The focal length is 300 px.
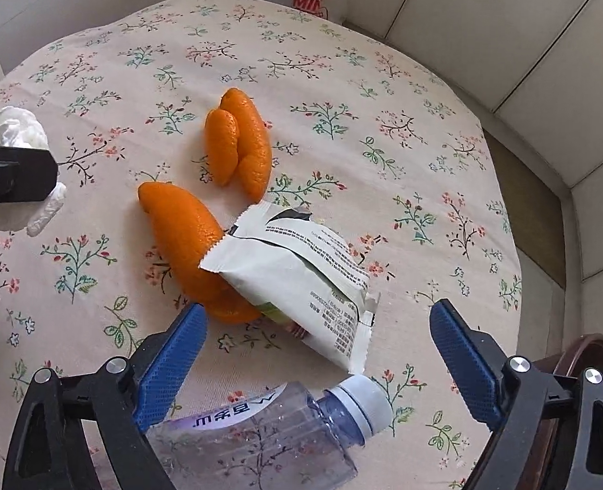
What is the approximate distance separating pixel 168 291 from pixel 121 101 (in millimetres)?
169

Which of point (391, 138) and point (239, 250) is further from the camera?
point (391, 138)

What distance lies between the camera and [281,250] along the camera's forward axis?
0.14m

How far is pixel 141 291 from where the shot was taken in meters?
0.15

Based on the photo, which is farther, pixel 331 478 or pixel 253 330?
pixel 253 330

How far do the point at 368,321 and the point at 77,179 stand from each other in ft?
0.71

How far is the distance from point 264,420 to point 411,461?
0.11 m

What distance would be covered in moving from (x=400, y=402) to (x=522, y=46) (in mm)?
877

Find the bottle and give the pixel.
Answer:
[254,445]

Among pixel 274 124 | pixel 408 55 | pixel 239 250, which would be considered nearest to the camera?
pixel 239 250

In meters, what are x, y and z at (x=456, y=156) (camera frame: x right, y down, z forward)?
(0.157, -0.089, 0.261)

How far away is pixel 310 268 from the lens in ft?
0.48

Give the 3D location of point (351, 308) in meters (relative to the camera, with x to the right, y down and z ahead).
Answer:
(0.026, 0.034, 0.154)

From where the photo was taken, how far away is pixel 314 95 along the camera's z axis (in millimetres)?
243

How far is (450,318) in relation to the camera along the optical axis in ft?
0.30

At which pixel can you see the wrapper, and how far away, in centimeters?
(302, 276), 14.2 centimeters

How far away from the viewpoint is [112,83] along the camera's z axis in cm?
19.9

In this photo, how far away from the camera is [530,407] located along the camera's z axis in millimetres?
47

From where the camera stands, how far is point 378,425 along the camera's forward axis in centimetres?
11.1
